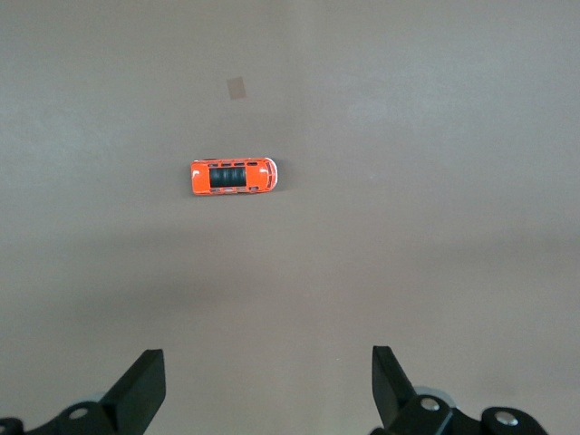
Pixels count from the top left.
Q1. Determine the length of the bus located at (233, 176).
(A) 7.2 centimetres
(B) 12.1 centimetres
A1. (B)

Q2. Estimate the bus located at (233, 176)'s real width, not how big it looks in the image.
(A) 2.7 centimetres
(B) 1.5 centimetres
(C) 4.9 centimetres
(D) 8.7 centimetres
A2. (C)

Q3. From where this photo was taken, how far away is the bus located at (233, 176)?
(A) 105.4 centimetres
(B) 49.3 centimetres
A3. (B)

